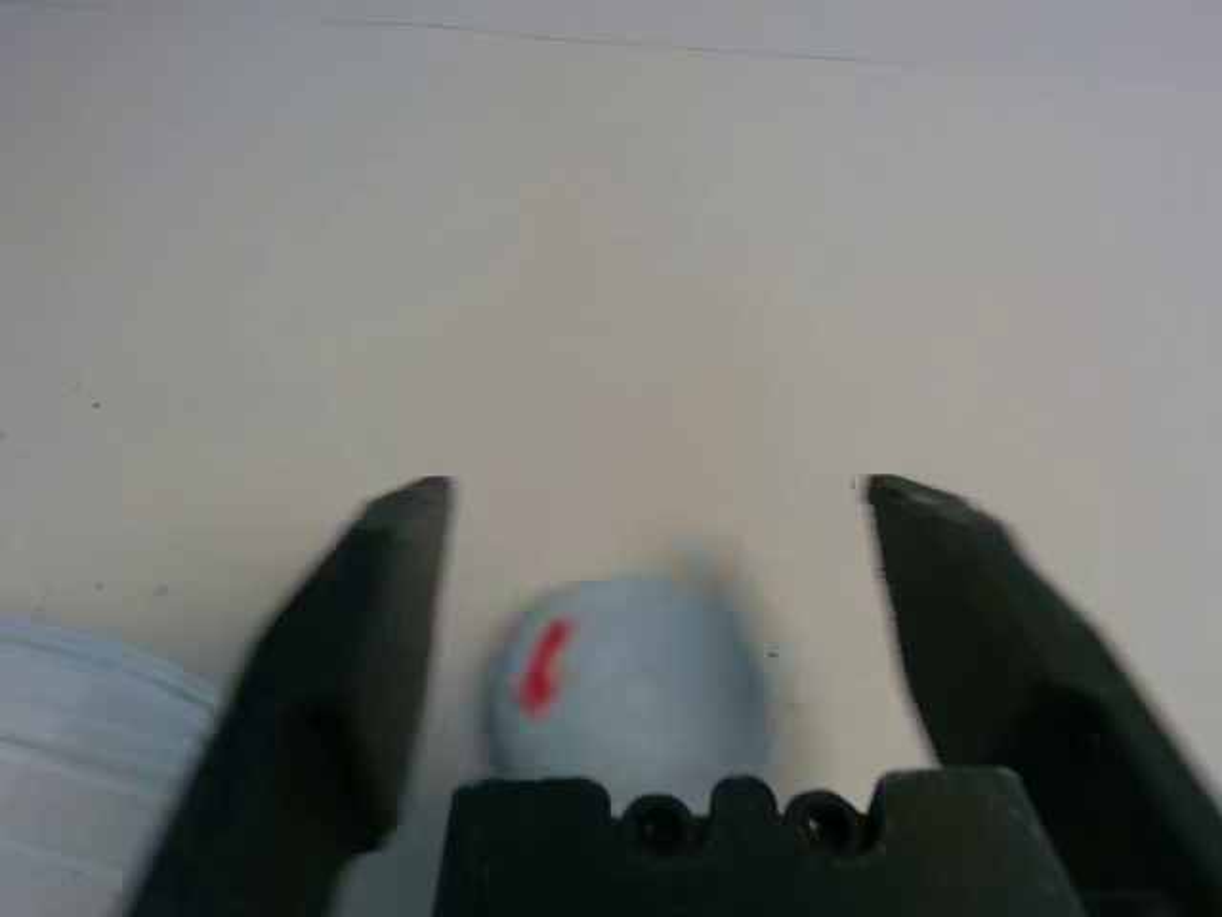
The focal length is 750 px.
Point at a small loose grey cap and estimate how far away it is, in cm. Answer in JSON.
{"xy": [631, 677], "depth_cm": 15.1}
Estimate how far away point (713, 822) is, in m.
0.061
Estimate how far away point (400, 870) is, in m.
0.135
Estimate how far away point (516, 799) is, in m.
0.063
